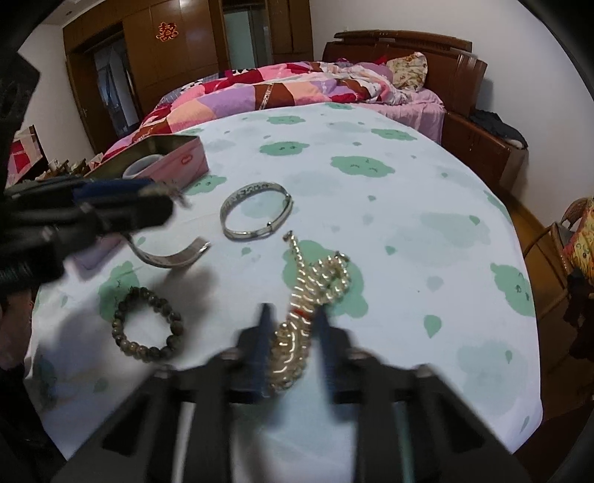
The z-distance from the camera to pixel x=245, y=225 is 0.185 meters.
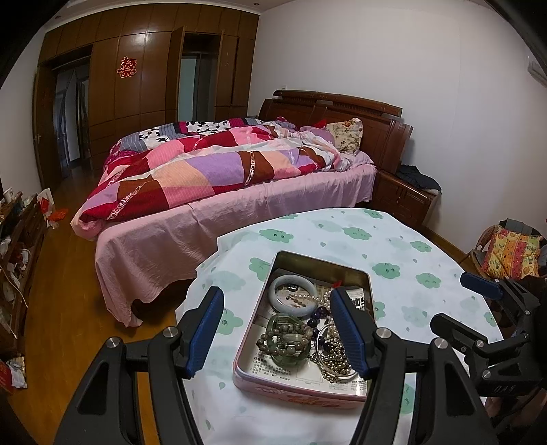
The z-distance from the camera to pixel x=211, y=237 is 0.850 meters.
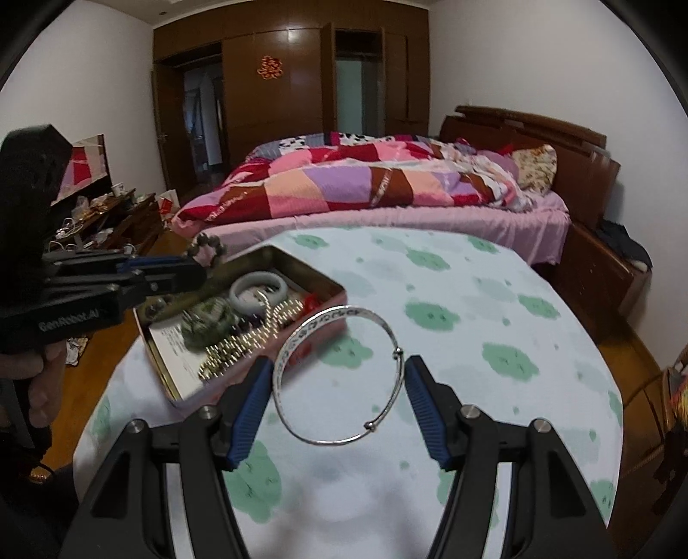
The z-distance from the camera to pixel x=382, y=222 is 0.927 meters.
